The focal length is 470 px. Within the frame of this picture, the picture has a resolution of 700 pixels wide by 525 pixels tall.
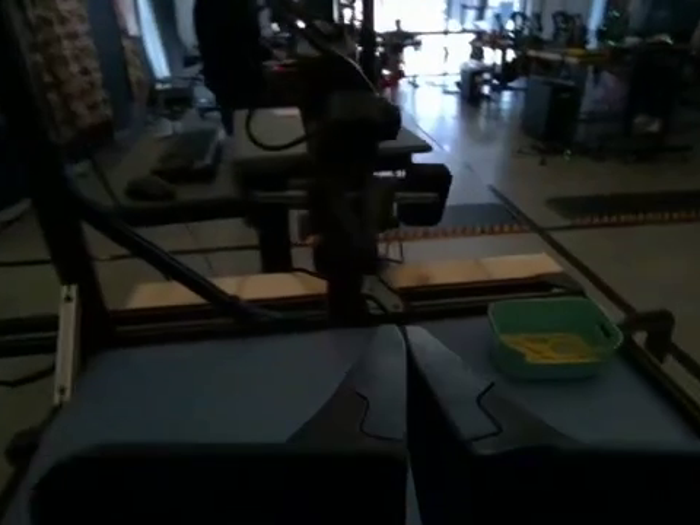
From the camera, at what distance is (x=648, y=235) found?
2.99 m

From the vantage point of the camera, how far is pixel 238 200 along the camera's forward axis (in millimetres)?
1057

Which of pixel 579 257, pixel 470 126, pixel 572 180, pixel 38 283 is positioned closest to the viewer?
pixel 38 283

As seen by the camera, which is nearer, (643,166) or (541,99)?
(643,166)

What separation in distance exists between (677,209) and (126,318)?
12.377 feet

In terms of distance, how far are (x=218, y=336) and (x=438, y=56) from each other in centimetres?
508.2

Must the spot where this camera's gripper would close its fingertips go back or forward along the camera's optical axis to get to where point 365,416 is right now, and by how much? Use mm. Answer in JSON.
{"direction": "back", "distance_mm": 44}

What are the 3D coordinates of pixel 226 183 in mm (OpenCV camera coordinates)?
(-291, -188, 1132)

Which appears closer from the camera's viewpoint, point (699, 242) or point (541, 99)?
point (699, 242)

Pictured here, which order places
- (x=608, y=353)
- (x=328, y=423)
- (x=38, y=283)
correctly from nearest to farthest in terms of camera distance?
(x=328, y=423), (x=608, y=353), (x=38, y=283)

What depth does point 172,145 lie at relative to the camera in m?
1.37

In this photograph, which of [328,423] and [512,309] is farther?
[512,309]

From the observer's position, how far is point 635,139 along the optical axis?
446.3 cm

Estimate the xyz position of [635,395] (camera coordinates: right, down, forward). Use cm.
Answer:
(35.0, 16.4, 56.9)

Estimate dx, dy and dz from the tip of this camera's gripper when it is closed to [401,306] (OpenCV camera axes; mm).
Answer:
(67, 49, 618)

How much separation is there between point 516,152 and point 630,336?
4.22m

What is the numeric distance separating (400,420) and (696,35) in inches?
211.46

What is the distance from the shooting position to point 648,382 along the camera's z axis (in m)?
0.59

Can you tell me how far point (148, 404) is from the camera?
57.6cm

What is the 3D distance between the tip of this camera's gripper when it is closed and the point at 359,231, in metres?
0.28

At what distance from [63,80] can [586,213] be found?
424.4 centimetres

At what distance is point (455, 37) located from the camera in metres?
4.99

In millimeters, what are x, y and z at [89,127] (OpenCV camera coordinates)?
(-2307, -1195, 4235)

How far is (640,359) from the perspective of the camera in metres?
0.61

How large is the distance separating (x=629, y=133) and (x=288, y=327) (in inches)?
192.25

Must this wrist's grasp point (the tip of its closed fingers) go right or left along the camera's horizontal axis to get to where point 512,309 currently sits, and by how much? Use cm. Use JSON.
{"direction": "right", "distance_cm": 21.4}

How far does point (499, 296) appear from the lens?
2.506ft
